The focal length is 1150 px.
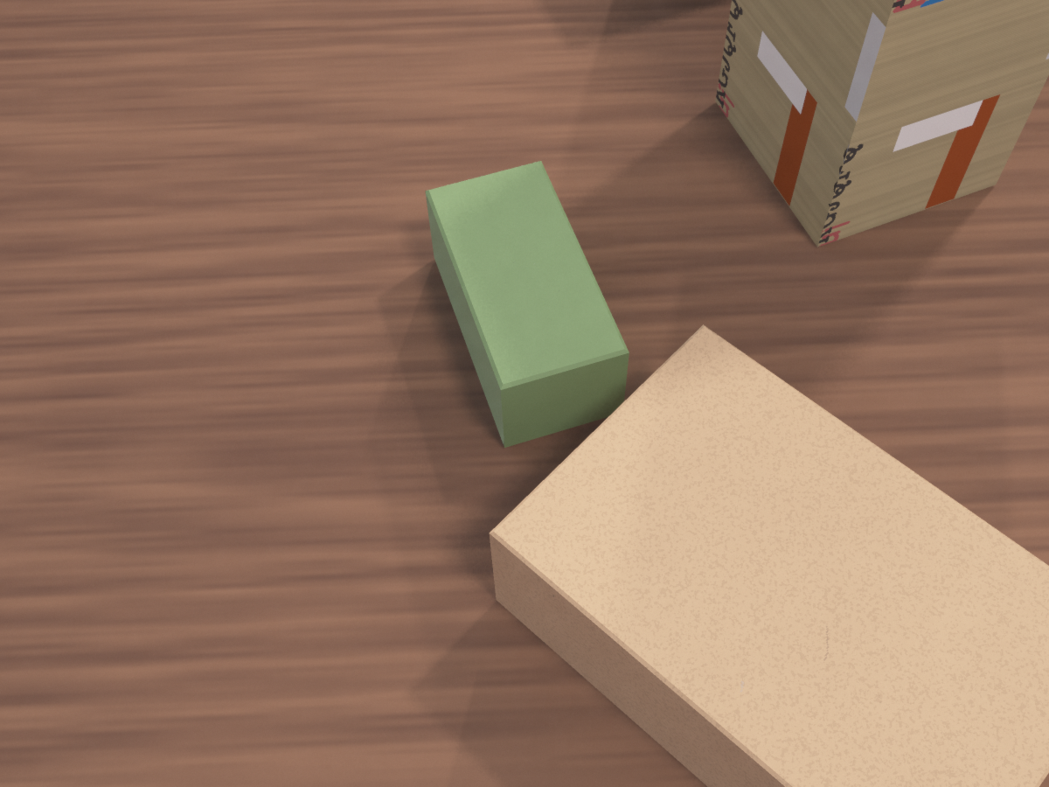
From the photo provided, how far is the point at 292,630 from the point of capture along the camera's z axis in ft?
0.986

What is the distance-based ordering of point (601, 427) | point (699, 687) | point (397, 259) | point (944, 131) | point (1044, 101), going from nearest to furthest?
point (699, 687) → point (601, 427) → point (944, 131) → point (397, 259) → point (1044, 101)

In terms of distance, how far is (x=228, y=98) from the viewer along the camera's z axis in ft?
1.325

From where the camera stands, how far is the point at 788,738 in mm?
241

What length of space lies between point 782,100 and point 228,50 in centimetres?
20.0

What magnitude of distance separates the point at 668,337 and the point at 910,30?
108 millimetres

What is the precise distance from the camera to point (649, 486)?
10.74 inches

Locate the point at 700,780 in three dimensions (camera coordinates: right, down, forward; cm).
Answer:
(4.2, 9.3, 27.8)

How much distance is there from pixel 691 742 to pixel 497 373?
0.341 feet

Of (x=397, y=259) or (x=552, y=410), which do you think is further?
(x=397, y=259)

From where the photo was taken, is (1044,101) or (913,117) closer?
(913,117)

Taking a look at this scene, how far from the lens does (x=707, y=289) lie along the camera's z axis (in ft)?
1.170

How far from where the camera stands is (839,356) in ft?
1.124

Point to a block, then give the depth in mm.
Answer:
[526, 303], 314 mm

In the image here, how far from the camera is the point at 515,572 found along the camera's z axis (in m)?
0.274

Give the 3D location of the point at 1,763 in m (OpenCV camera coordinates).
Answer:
(-0.129, 0.091, 0.284)

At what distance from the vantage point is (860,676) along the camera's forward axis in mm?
248

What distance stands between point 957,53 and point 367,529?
205 mm
